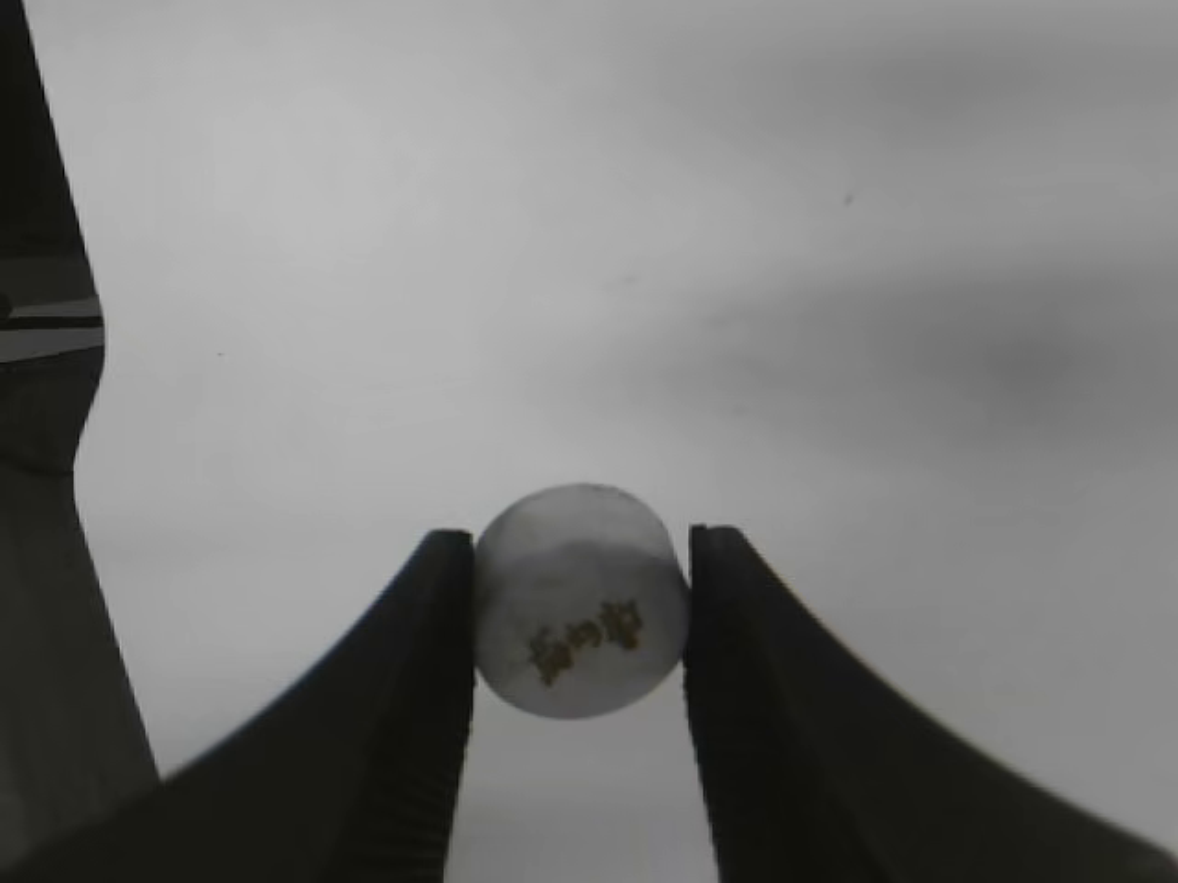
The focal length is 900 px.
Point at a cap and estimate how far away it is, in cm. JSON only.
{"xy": [580, 600], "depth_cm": 11.1}
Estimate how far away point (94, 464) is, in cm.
27.1
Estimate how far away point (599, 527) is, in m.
0.113
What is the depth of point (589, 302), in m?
0.247
